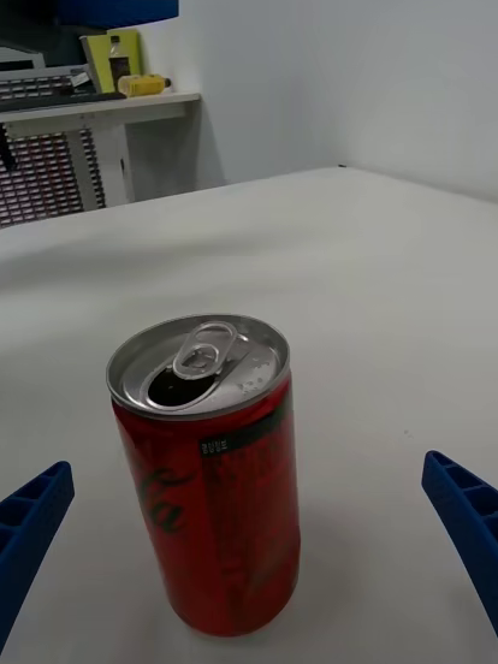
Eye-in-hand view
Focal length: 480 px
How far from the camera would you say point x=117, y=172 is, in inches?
Point x=117, y=172 sits about 59.7 in away.

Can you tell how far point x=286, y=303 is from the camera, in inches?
Around 15.5 in.

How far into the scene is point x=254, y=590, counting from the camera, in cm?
Roughly 15.1 cm from the viewpoint.

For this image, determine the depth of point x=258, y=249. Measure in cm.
Its depth is about 51.2 cm.

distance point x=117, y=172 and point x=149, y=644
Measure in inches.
Roughly 60.6 in.

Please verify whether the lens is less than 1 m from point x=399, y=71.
yes

